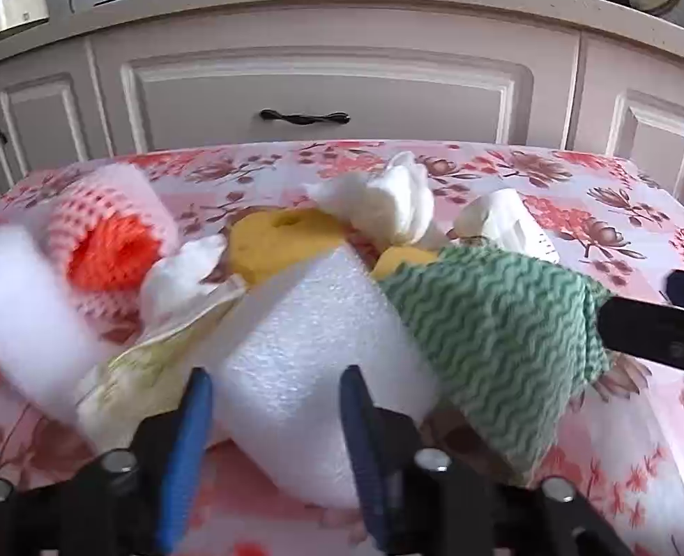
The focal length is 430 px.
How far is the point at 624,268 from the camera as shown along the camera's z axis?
0.919 feet

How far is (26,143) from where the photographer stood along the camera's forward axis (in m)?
0.715

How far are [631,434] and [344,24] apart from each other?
0.524m

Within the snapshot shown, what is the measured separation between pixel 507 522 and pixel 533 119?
1.789 ft

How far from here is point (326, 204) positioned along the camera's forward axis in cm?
25.8

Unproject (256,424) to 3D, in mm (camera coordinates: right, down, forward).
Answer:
(-25, 44, 122)

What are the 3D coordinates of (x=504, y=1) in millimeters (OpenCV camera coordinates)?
(200, -313, 396)

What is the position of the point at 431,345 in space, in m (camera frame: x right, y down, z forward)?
(0.036, 0.026, 0.165)

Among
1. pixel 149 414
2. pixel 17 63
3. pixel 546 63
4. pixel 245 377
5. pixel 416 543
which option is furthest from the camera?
pixel 17 63

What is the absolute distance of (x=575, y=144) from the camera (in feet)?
1.645

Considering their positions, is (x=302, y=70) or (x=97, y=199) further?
(x=302, y=70)

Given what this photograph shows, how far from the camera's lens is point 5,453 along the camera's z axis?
149mm

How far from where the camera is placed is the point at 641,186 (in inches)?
16.24

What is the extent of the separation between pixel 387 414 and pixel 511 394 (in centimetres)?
7.4

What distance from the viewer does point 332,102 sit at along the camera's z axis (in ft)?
1.821

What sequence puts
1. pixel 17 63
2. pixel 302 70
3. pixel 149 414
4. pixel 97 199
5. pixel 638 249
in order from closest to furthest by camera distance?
pixel 149 414 < pixel 97 199 < pixel 638 249 < pixel 302 70 < pixel 17 63

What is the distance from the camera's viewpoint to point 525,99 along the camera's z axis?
0.489m

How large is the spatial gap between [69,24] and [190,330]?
2.241ft

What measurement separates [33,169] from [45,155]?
0.243 feet

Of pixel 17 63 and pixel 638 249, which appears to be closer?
pixel 638 249

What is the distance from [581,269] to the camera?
0.910 feet

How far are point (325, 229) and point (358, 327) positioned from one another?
0.385 feet

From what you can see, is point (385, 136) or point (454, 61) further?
point (385, 136)
